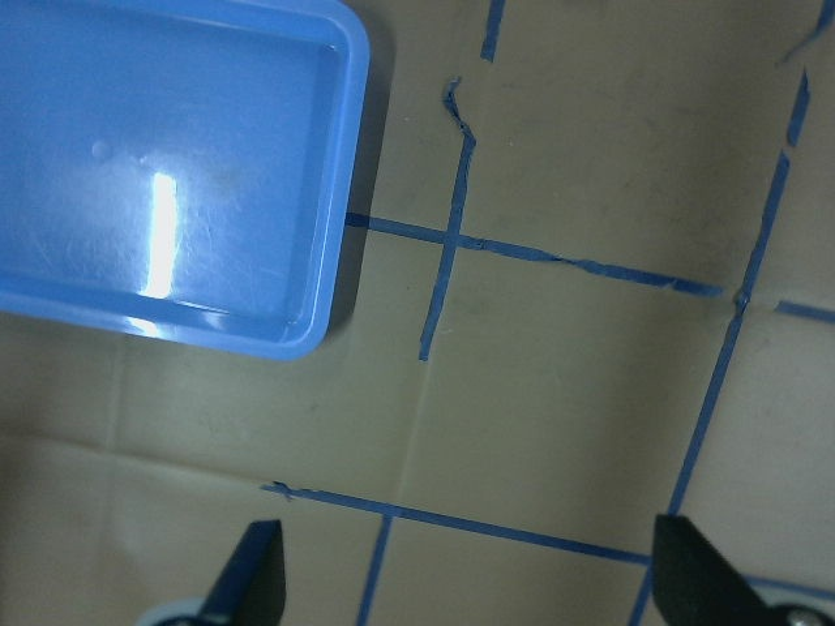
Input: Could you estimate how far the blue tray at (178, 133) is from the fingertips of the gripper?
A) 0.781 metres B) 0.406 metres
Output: B) 0.406 metres
